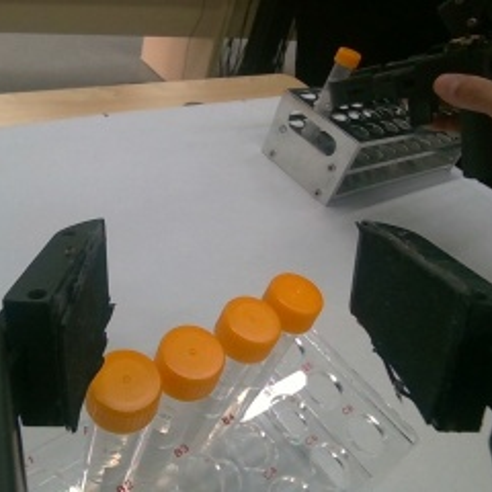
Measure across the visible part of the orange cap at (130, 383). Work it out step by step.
True span ≈ 2.2 cm
Edge pixels: (108, 428), (145, 355)
Span in pixels = √((145 - 108)² + (428 - 355)²) = 82 px
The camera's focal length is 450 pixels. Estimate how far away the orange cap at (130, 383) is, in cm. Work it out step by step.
Distance = focal length × true span / span in pixels = 450 × 2.2 / 82 = 12.1 cm
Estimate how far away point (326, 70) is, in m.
1.455
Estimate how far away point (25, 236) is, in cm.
32.3
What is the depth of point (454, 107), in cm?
34.8
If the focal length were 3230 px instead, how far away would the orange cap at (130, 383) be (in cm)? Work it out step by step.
Distance = focal length × true span / span in pixels = 3230 × 2.2 / 82 = 86.7 cm
